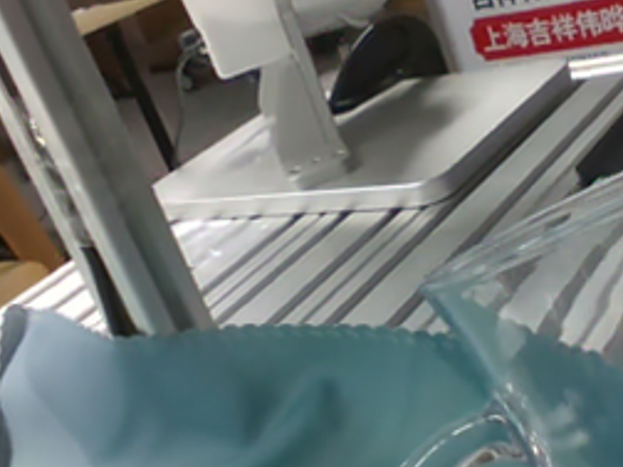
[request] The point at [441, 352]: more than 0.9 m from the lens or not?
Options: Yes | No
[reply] No
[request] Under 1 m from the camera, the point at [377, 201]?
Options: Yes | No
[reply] Yes
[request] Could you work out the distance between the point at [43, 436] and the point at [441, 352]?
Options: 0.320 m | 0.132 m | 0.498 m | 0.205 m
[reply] 0.205 m
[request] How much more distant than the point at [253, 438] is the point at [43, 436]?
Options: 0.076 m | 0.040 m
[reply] 0.076 m
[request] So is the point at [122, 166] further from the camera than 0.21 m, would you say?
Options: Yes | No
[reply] Yes
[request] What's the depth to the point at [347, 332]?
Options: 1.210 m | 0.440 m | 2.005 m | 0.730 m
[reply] 0.440 m
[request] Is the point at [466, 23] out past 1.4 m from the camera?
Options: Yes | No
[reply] Yes
